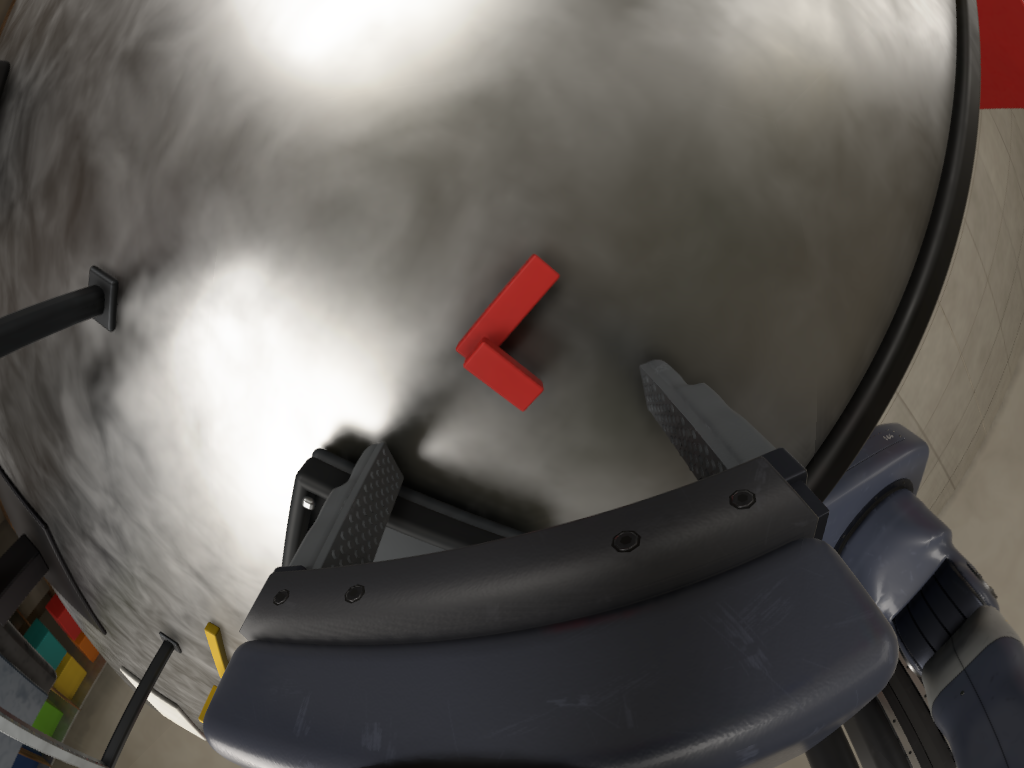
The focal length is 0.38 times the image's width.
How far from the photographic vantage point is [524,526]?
0.182 metres

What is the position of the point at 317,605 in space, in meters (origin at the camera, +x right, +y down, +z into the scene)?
(-0.038, 0.043, 0.061)

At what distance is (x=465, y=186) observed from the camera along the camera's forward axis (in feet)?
0.410

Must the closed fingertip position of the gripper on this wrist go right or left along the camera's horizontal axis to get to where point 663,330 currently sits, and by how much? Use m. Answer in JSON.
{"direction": "right", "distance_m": 0.059}

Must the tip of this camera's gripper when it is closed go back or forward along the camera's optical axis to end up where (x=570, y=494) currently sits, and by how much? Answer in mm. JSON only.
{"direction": "forward", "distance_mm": 19}

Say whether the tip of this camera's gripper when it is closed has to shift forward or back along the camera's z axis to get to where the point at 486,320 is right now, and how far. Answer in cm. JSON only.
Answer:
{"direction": "back", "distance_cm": 1.9}

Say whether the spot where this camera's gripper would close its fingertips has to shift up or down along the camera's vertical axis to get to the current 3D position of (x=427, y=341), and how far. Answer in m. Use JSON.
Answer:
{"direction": "up", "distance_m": 0.033}

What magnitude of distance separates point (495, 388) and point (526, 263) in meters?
0.045

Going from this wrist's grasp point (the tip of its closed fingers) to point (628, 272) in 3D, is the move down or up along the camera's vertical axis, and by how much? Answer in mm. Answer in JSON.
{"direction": "up", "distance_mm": 59}

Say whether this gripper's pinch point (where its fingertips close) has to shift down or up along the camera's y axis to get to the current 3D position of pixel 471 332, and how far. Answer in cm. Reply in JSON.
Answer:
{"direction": "up", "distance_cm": 3.5}

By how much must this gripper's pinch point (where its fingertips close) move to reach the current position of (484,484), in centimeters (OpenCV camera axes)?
(-1.3, 2.8, 1.7)

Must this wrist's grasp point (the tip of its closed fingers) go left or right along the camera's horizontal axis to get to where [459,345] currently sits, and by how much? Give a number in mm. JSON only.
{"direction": "left", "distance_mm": 20}

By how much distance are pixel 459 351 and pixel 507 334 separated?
1.9 centimetres

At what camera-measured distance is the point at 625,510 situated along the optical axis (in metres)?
0.063

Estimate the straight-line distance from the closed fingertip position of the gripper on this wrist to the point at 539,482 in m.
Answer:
0.034

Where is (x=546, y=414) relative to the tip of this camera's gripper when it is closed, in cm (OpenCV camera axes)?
(1.3, -0.5, 0.4)

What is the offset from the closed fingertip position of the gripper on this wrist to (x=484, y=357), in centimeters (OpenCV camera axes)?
(-1.0, -2.6, -2.3)

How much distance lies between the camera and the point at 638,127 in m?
0.116

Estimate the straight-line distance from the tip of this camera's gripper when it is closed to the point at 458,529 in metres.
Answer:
0.053

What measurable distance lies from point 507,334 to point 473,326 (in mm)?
12
